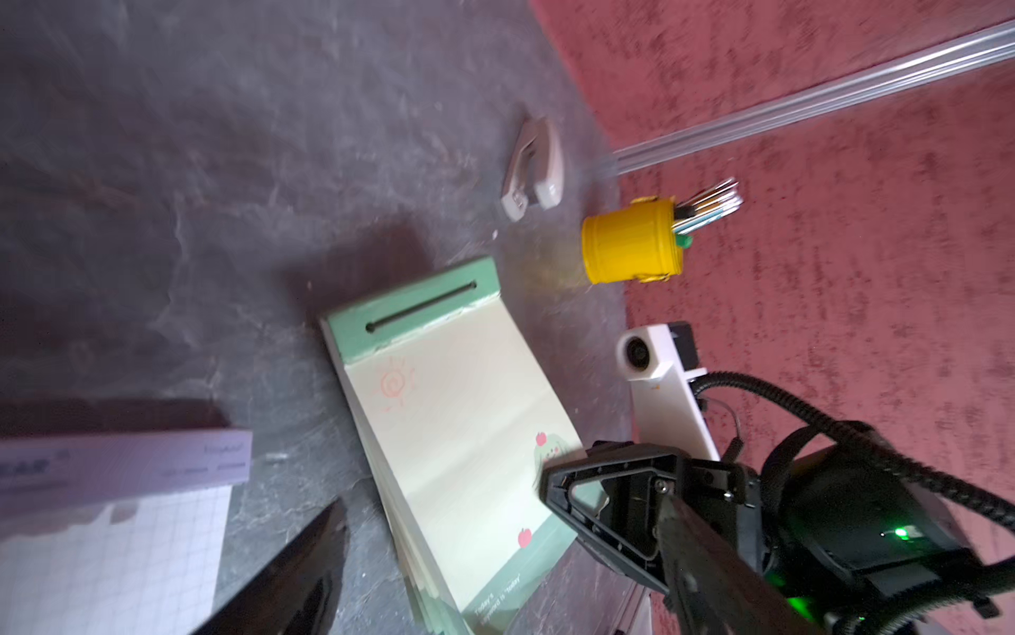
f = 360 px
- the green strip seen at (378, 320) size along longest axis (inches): 3.5
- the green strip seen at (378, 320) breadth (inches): 0.8
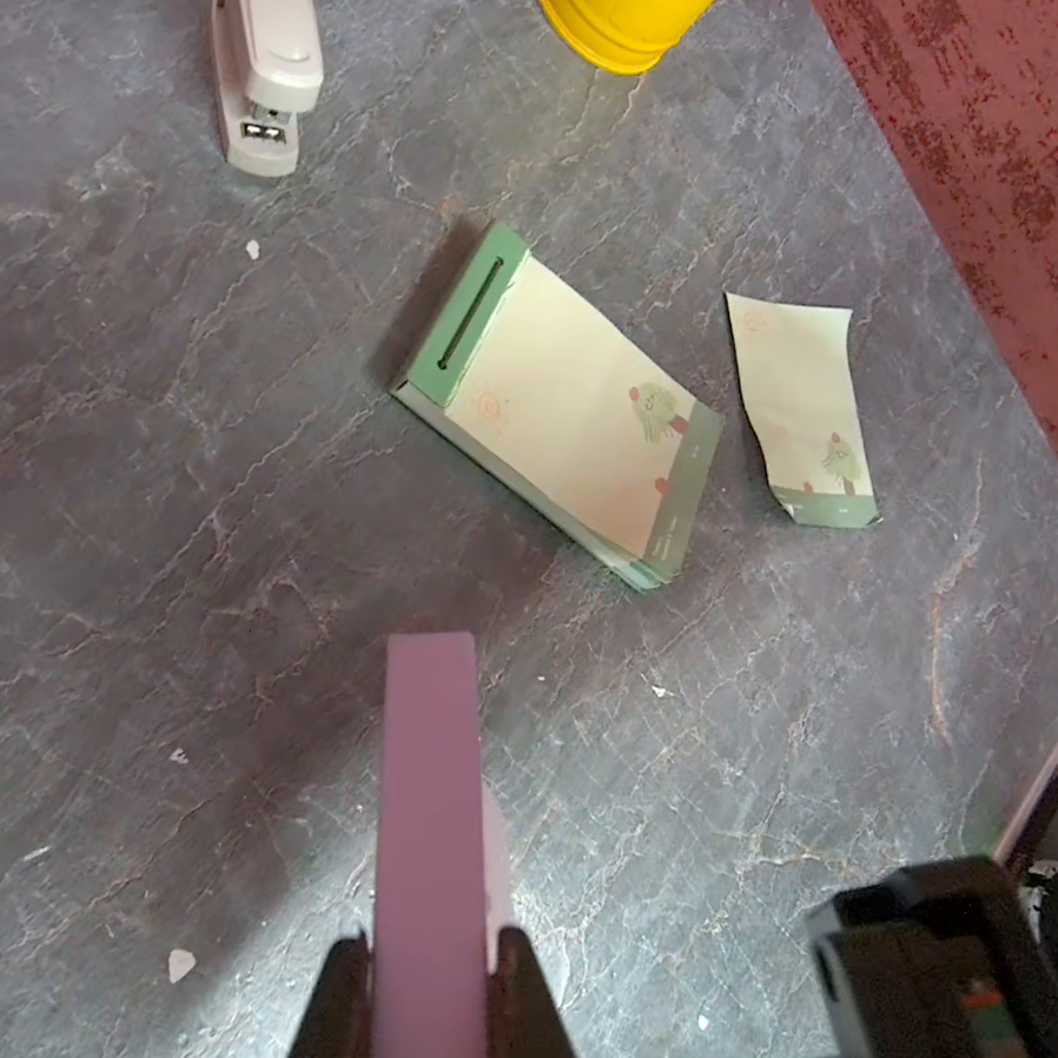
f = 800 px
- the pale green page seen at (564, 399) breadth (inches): 4.1
